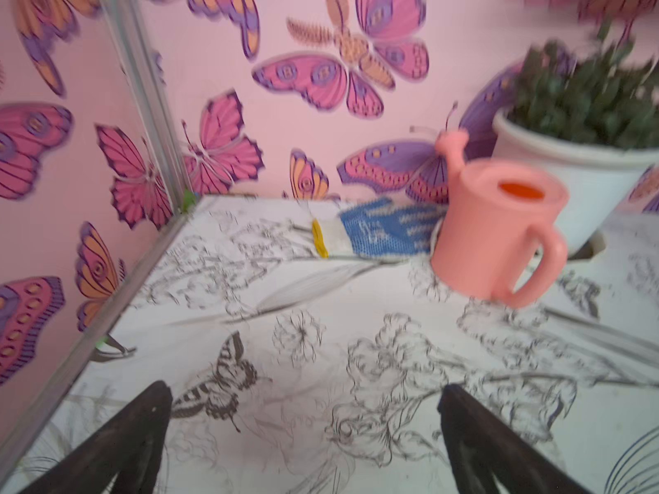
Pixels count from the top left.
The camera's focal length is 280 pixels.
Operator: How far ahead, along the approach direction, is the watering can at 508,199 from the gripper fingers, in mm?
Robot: 184 mm
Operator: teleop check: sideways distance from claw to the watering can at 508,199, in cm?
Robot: Right: 18.7 cm
